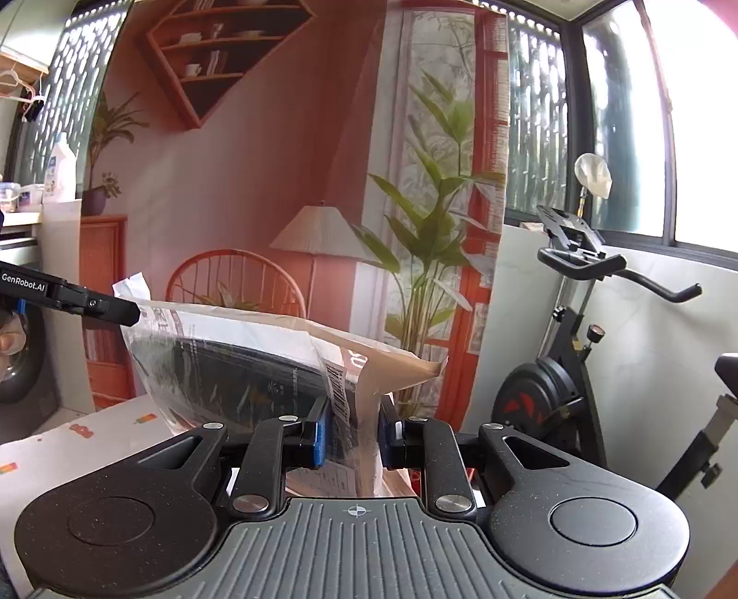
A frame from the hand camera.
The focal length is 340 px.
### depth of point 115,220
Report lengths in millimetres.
789 mm

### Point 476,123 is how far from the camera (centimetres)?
79.4 cm

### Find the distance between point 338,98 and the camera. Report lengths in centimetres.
76.1 cm

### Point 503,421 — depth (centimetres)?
117.4 cm

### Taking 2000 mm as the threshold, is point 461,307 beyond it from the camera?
no

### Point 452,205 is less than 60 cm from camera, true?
no

